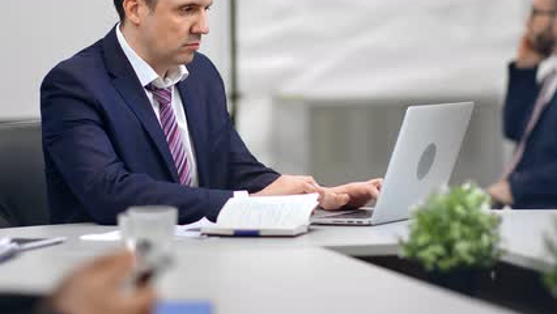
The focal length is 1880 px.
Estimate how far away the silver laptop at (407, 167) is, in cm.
426.4
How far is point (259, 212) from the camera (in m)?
4.025
